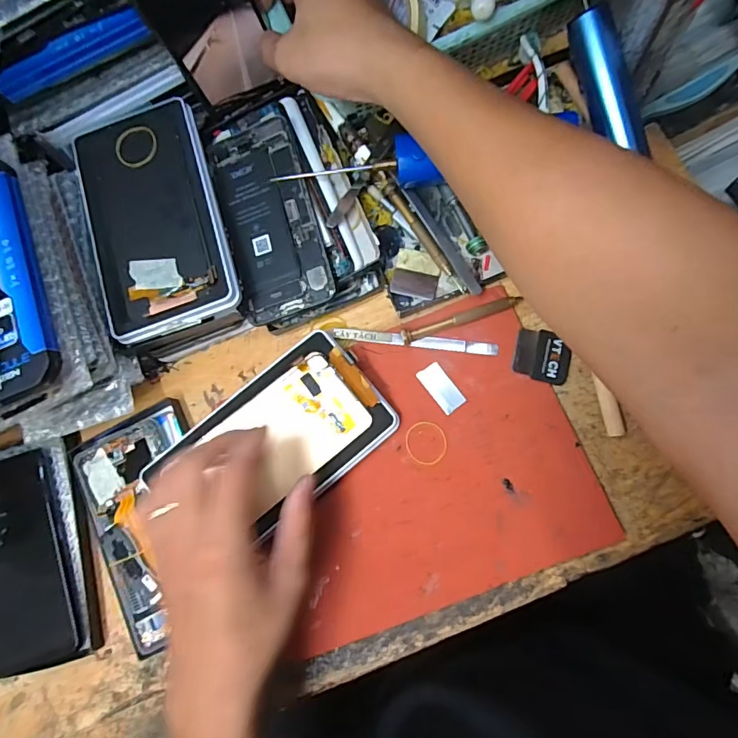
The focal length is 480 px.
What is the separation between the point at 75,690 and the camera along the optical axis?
1.213ft

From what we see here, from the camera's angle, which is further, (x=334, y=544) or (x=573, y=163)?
(x=334, y=544)

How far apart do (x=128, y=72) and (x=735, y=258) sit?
0.42 metres

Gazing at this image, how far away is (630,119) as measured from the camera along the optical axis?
1.098 feet

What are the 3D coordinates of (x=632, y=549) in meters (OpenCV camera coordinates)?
(0.184, 0.126, 0.334)

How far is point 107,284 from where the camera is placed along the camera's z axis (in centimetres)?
36.3

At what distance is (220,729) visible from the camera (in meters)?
0.26

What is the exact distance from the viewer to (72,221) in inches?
14.68

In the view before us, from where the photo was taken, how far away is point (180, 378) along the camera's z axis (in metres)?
0.41

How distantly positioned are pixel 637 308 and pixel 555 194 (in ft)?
0.21

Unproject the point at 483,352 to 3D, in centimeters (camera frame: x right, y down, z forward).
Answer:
(8.8, -1.3, 36.7)

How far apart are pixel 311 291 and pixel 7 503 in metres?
0.35

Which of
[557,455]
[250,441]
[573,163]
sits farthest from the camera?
[557,455]

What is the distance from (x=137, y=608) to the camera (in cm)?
36.1

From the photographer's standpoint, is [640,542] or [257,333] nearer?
[640,542]

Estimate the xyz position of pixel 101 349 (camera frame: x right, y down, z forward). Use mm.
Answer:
(-192, -14, 343)

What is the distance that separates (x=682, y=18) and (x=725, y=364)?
0.25m

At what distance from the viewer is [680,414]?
205 mm

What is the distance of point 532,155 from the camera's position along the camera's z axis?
0.772 feet

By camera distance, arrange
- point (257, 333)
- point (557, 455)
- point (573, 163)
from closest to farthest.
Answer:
point (573, 163)
point (557, 455)
point (257, 333)

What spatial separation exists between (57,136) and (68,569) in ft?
1.13

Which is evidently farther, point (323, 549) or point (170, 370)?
point (170, 370)

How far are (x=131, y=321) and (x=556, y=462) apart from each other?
33.0 cm
